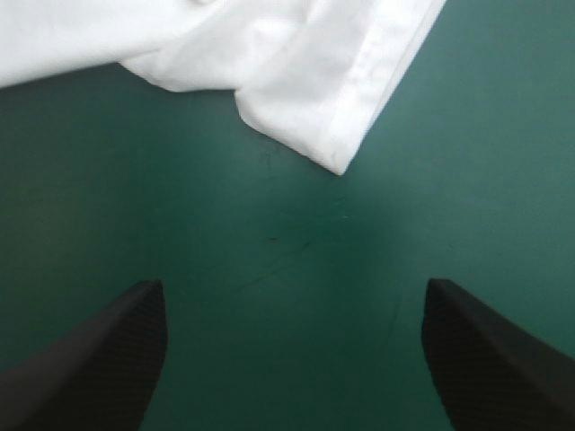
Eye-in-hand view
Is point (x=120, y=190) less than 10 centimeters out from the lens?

No.

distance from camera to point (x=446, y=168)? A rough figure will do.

It's 24 centimeters away.

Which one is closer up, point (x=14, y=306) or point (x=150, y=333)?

Point (x=150, y=333) is nearer.

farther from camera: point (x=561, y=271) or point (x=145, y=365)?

point (x=561, y=271)

